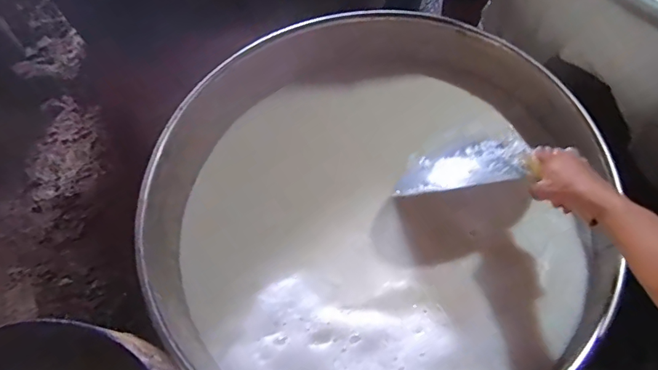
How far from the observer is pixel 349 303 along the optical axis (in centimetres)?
76.3

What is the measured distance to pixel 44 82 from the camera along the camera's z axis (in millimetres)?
1858

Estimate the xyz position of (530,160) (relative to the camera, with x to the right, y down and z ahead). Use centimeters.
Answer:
(30.8, -3.6, 64.9)

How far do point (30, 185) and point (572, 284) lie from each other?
1803mm

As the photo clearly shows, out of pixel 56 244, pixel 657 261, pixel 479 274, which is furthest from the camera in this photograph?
pixel 56 244

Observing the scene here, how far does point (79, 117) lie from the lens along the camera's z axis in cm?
187.9

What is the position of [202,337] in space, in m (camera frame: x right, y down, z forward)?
(-0.210, 0.261, 0.765)

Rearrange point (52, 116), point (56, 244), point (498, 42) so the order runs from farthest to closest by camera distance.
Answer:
1. point (52, 116)
2. point (56, 244)
3. point (498, 42)

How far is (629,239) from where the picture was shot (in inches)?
18.71

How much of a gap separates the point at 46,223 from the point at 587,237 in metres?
1.727

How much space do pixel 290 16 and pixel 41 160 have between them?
1086mm

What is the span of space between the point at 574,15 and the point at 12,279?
1770 mm

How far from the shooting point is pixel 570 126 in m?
0.772

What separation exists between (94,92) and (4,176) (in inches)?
17.87

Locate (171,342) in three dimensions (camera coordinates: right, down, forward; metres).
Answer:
(-0.227, 0.233, 0.663)

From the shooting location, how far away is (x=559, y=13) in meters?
0.801

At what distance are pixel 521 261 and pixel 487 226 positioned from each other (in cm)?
8.6

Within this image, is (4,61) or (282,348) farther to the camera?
(4,61)

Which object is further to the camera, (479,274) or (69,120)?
(69,120)

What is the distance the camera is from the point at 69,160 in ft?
5.920

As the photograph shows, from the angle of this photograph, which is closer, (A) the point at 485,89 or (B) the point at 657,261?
(B) the point at 657,261

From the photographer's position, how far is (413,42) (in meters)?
0.901

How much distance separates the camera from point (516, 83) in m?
0.840
